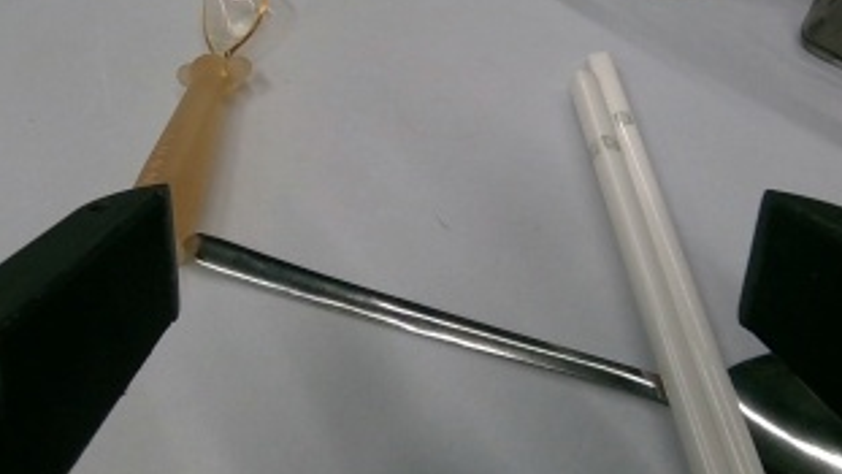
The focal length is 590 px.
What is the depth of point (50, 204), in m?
0.187
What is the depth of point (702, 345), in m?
0.124
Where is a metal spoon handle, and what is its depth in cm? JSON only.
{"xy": [231, 261], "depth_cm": 16.2}
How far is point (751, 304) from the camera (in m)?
0.090
